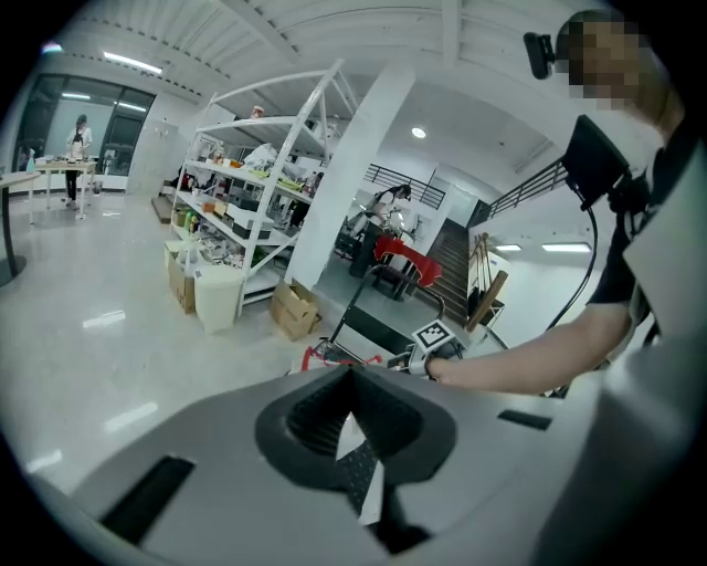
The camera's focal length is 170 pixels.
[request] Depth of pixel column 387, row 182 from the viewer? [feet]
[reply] About 20.5 ft
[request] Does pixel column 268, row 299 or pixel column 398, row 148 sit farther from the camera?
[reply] Pixel column 398, row 148
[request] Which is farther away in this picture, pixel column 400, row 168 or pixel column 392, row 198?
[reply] Pixel column 400, row 168
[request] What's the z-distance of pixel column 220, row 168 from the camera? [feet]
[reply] About 3.3 ft
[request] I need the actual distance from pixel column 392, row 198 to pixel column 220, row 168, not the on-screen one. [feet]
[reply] About 7.0 ft
